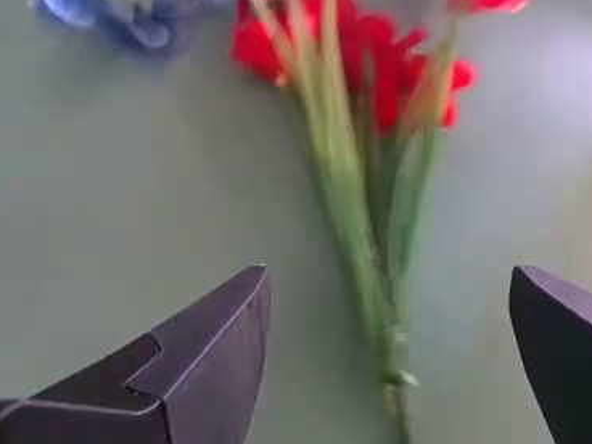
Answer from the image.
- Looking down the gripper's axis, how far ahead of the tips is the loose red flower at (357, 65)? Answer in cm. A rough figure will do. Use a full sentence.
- Moving straight along its axis, the tool tip reaches the level of the loose red flower at (357, 65) after 12 centimetres.
